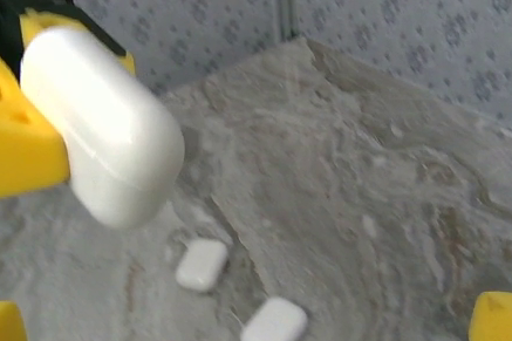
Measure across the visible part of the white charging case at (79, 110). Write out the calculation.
Real size ~ 5.5 cm
Edges: (25, 54), (165, 198)
Apparent size = sqrt((165 - 25)**2 + (198 - 54)**2) = 201 px
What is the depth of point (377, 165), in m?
0.58
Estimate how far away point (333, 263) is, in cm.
47.0
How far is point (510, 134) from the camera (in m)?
0.59
